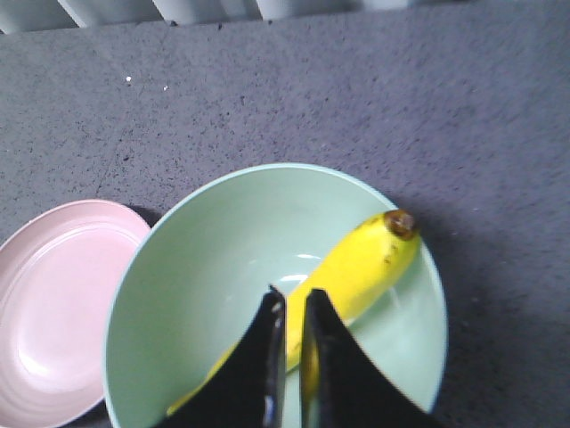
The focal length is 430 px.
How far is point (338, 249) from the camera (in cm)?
24.6
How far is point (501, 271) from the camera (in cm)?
30.8
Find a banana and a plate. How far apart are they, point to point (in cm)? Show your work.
Banana: pixel (372, 256), depth: about 22.4 cm
Plate: pixel (64, 262), depth: about 40.9 cm
Difference across the image: about 25.3 cm
Depth difference = 40.9 - 22.4 = 18.5 cm
Total distance = sqrt(difference across the image^2 + depth difference^2) = sqrt(25.3^2 + 18.5^2) = 31.3 cm
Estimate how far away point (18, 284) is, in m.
0.41
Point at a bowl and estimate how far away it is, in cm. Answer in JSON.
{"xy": [260, 226], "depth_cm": 32.2}
